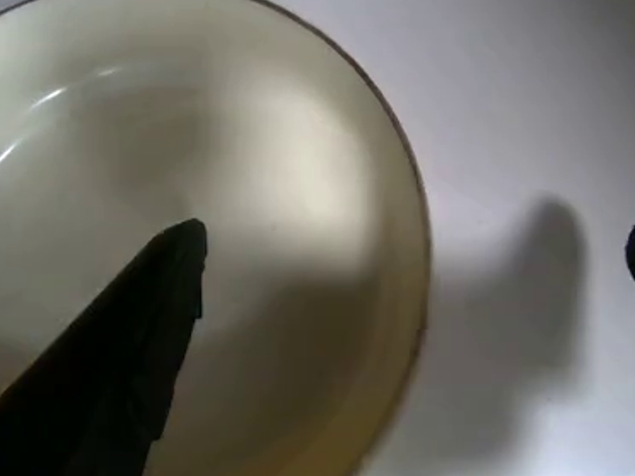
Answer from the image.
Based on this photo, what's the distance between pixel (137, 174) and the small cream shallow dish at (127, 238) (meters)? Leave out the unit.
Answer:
0.020
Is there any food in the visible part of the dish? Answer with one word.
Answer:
No
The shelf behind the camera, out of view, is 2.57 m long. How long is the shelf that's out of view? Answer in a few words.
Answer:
2.57 m long
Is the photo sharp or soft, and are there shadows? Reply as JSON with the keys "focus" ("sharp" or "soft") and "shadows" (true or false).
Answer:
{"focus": "soft", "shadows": true}
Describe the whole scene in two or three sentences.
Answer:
A round, cream-coloured dish with a thin dark rim sits on a plain pale surface, partly cut off by the edge of the photo. A black gripper finger reaches in over the dish from the lower left, and a bit of another black shape shows at the right edge.
